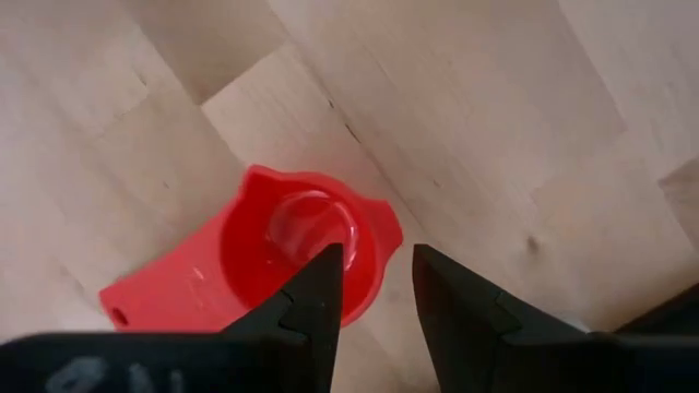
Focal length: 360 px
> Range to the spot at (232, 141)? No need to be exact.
About 0.14 metres.
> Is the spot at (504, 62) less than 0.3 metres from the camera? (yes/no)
Yes.
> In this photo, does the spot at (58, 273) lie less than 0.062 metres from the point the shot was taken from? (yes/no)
No.
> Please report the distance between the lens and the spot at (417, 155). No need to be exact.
About 0.14 metres.
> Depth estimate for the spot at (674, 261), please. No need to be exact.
About 0.14 metres.
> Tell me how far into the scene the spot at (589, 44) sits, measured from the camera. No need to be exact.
About 0.13 metres.
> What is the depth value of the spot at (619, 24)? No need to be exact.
About 0.13 metres.
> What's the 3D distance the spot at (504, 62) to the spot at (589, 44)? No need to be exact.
About 0.03 metres.
